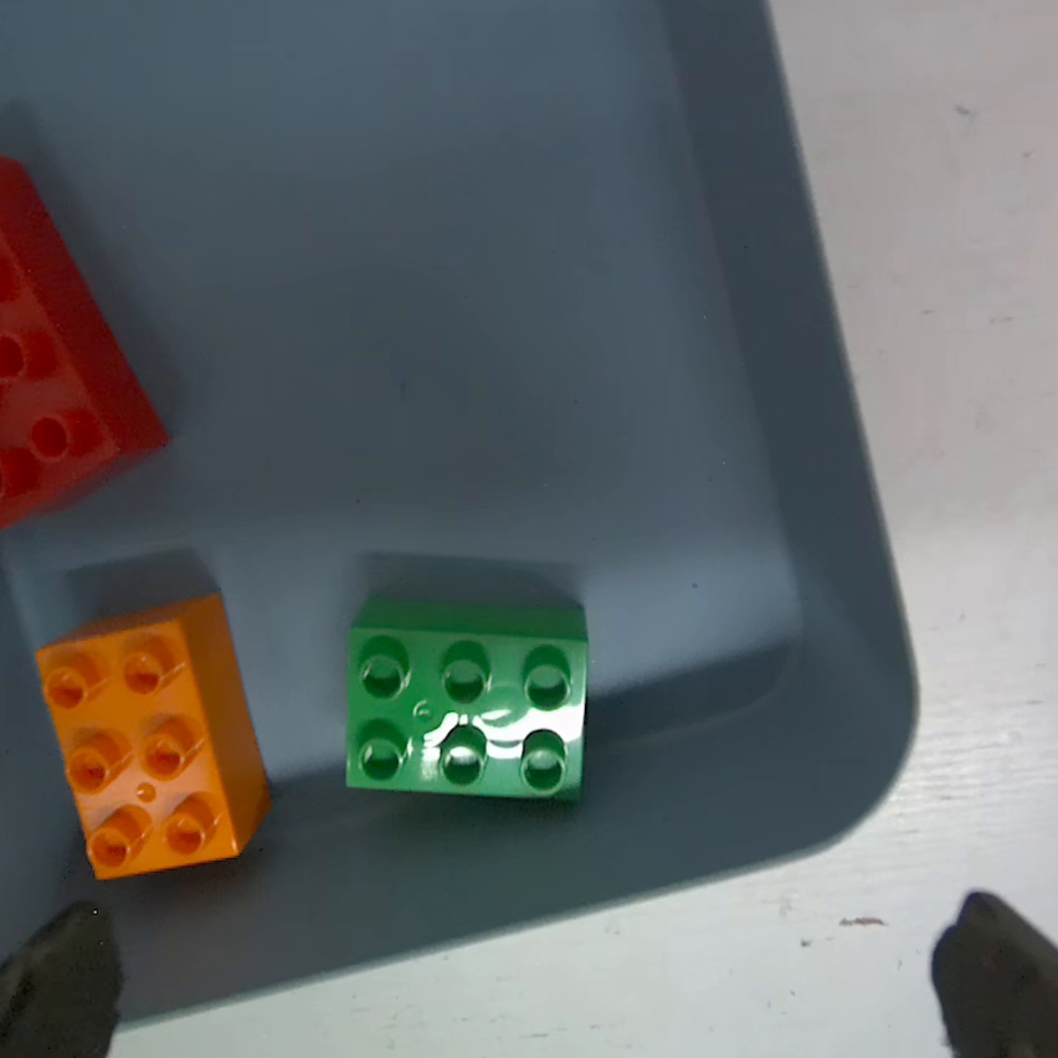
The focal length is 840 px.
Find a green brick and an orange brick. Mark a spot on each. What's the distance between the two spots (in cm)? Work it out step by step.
Green brick: pixel (470, 682), depth ≈ 16.6 cm
Orange brick: pixel (147, 703), depth ≈ 17.0 cm
Gap in the image plane ≈ 6.6 cm
Depth gap = 17.0 - 16.6 = 0.4 cm
Total distance = √(gap in the image plane² + depth gap²) = √(6.6² + 0.4²) = 6.6 cm
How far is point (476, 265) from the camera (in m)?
0.18
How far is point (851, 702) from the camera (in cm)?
16.2
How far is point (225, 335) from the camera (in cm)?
18.1
